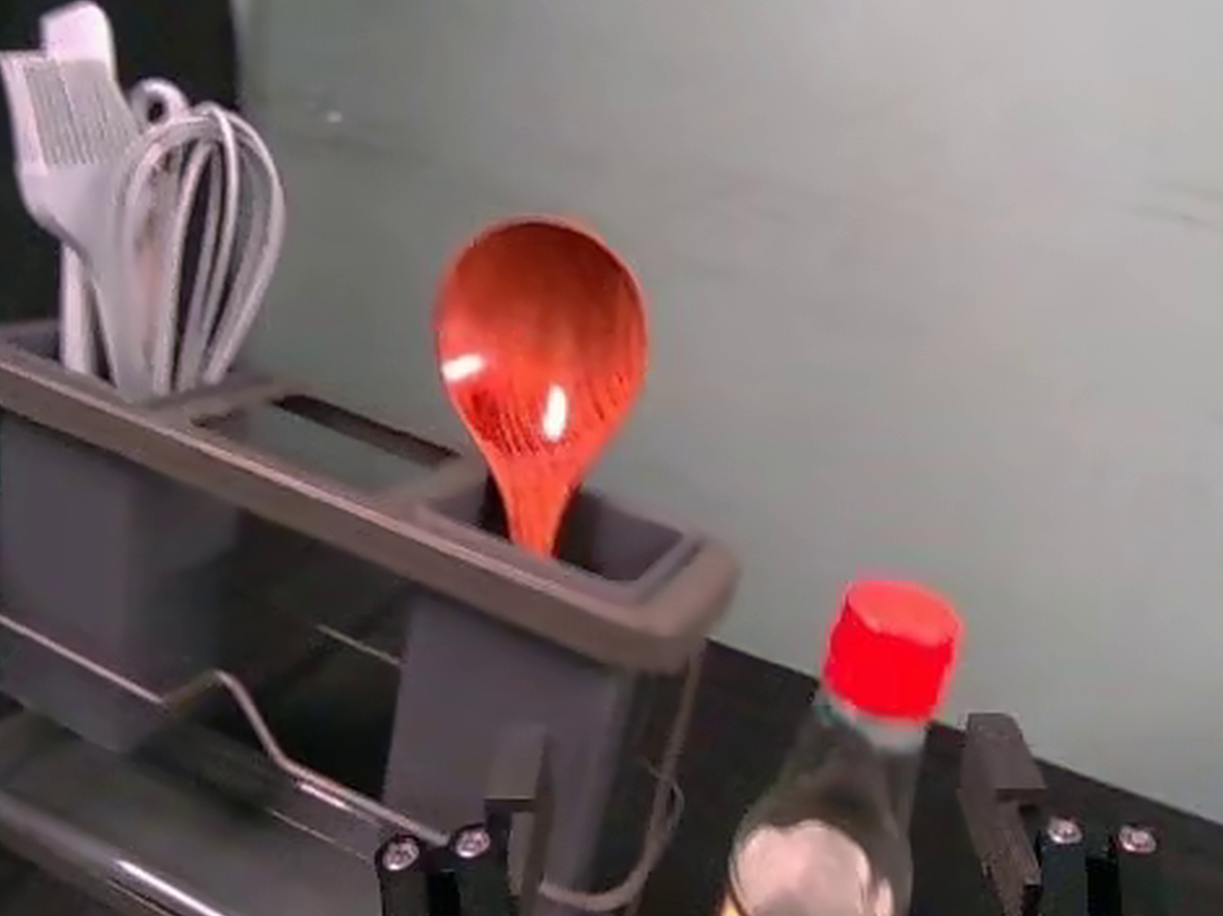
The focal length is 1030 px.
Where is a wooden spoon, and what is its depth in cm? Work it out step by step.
Pixel: (542, 334)
Edge pixels: (436, 326), (617, 424)
Size in pixels = √((617 - 436)² + (424 - 326)²) = 206 px
True size ≈ 5.8 cm
Depth = focal length × true size / size in pixels = 1030 × 5.8 / 206 = 29.0 cm
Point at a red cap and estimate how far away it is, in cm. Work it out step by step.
Pixel: (893, 638)
Edge pixels: (872, 713), (911, 583)
Size in pixels = √((911 - 872)² + (713 - 583)²) = 136 px
True size ≈ 3.3 cm
Depth = focal length × true size / size in pixels = 1030 × 3.3 / 136 = 25.0 cm
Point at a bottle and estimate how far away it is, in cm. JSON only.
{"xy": [820, 878], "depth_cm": 24.5}
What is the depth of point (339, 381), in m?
0.937
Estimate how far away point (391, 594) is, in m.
0.511
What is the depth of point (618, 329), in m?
0.286
